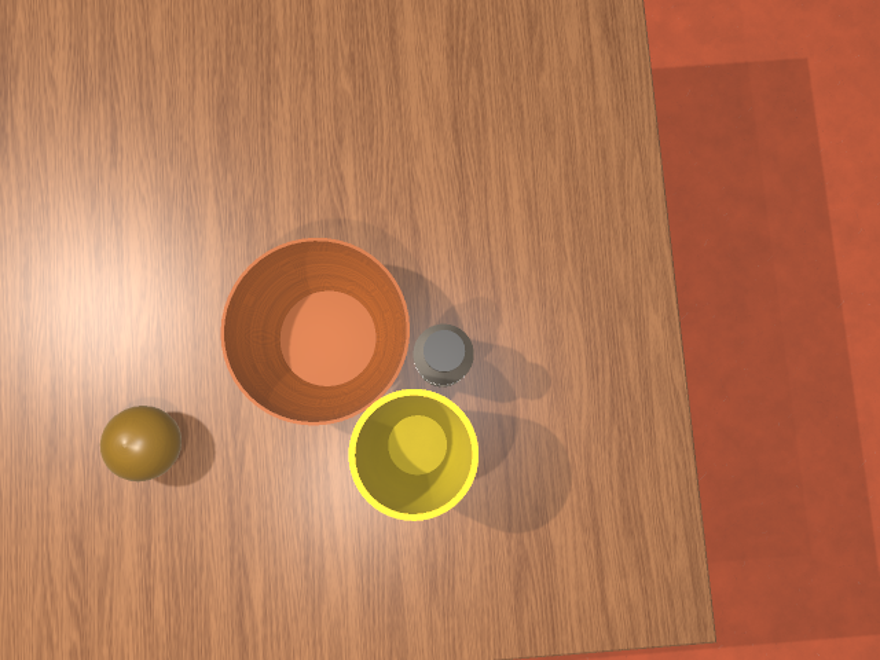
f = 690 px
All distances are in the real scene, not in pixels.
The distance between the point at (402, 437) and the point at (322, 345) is 10.5 cm.
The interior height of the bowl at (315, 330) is 6.5 cm.
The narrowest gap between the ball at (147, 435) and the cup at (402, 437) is 15.7 cm.
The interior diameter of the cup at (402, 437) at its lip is 8.1 cm.
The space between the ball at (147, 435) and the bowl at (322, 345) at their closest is 7.4 cm.
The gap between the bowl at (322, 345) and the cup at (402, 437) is 0.6 cm.
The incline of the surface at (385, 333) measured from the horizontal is 60 deg.
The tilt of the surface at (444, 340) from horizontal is 0 deg.
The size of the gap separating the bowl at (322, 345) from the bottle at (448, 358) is 0.5 cm.
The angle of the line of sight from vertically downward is 6 deg.
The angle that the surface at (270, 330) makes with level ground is 59 deg.
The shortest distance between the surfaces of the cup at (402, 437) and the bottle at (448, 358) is 1.0 cm.
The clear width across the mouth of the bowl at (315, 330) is 14.2 cm.
